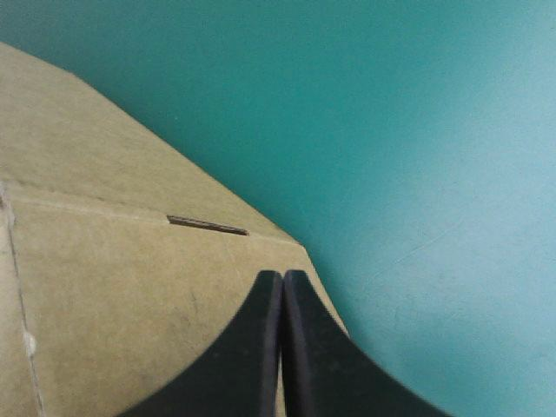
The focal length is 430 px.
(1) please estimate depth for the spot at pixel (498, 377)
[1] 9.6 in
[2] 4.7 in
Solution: [1]
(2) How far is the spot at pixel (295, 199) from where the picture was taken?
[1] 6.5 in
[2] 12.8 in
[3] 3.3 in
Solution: [2]
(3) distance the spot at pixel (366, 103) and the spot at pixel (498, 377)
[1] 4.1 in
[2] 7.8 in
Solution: [2]
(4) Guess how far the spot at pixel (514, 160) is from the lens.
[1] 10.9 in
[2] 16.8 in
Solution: [1]
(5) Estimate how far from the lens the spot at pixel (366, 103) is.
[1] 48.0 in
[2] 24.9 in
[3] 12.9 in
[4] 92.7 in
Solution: [3]
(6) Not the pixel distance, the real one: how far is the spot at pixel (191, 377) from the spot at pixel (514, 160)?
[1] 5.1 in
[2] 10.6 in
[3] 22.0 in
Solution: [2]
